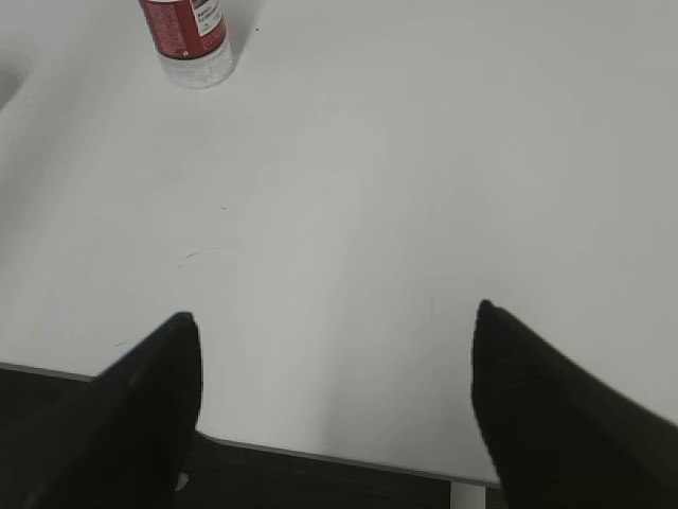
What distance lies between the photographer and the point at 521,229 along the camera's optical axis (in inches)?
14.99

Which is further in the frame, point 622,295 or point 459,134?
point 459,134

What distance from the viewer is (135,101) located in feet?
1.526

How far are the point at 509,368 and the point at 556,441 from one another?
0.062 feet

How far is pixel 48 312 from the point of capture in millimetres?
356

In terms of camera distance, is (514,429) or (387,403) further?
(387,403)

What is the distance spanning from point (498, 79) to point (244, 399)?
1.136 ft

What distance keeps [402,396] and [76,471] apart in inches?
10.65

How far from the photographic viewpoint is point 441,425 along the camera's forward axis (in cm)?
30.9

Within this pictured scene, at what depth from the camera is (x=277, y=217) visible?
39.3cm

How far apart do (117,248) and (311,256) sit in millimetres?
143

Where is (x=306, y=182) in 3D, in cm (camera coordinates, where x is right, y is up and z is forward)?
(-2.7, 4.1, 41.0)

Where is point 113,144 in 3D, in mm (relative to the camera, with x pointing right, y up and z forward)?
(-190, 75, 437)

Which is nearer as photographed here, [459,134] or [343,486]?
[343,486]

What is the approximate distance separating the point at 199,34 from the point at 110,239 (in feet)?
0.585

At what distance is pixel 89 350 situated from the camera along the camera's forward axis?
34.1 cm

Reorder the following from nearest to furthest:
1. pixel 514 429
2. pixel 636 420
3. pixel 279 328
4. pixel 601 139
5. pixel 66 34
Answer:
pixel 636 420, pixel 514 429, pixel 279 328, pixel 601 139, pixel 66 34

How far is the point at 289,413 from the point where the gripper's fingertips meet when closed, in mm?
213

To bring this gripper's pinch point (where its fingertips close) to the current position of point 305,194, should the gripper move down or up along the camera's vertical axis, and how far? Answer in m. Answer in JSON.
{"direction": "up", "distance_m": 0.057}

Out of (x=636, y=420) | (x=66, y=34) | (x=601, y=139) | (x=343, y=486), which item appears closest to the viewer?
(x=636, y=420)

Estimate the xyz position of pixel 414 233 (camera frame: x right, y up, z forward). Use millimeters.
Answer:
(54, 1, 381)

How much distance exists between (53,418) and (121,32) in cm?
52.6

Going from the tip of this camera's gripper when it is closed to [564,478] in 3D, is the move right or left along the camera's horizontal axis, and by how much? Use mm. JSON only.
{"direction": "right", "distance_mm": 34}

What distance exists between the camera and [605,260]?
36.5 cm

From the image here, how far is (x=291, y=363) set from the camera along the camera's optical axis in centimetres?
33.1

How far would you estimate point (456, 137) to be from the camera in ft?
1.415

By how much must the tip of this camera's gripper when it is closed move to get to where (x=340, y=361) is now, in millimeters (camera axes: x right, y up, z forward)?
(1, -55, 210)
